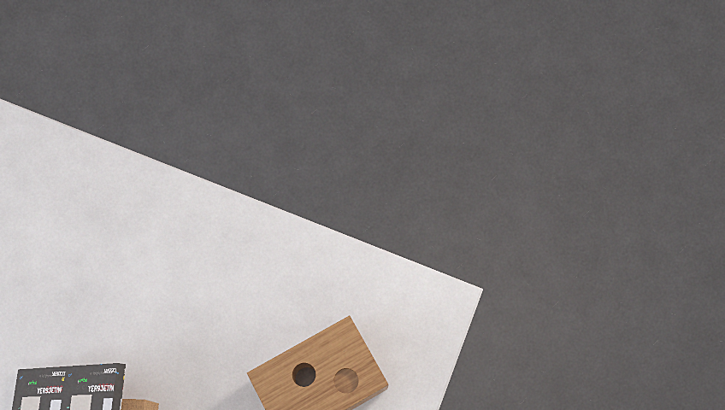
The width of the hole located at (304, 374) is 1.8 centimetres.
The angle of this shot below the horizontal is 72°.
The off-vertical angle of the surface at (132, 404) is 90°.
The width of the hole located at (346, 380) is 1.9 centimetres.
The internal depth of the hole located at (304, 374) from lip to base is 3.2 centimetres.
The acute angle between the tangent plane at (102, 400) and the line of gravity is 58°.
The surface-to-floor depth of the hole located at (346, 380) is 0.5 centimetres.
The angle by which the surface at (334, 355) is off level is 0°.
